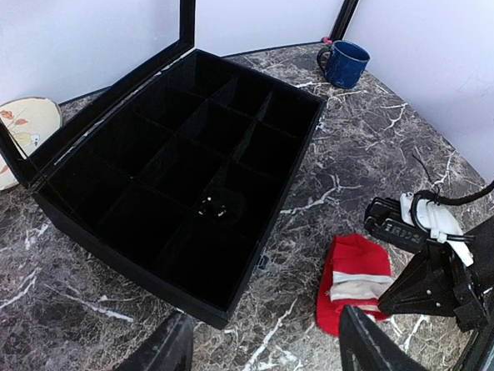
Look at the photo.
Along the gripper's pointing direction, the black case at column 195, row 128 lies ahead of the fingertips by 32.5 centimeters.
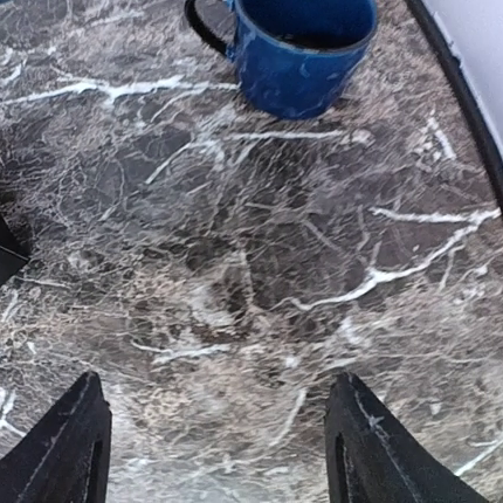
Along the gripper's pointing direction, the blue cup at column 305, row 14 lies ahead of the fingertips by 23.9 centimeters.
